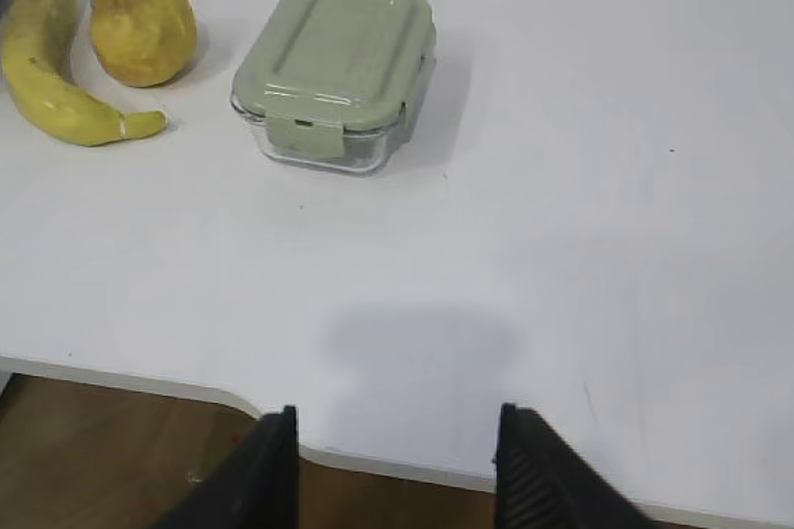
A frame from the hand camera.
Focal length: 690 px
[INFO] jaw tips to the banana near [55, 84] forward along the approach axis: 347 mm
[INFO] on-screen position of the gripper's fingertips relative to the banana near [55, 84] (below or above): below
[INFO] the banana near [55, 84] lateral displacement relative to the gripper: 199 mm left
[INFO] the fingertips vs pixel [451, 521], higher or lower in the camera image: higher
